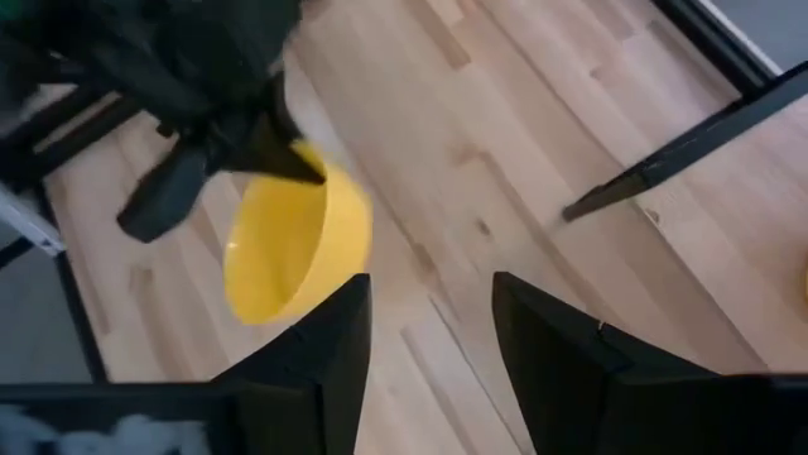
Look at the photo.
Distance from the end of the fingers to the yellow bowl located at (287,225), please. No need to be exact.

0.24 m

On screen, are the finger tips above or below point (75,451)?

above

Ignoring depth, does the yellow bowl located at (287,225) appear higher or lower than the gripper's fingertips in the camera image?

higher

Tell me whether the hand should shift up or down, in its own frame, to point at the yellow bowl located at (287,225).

down

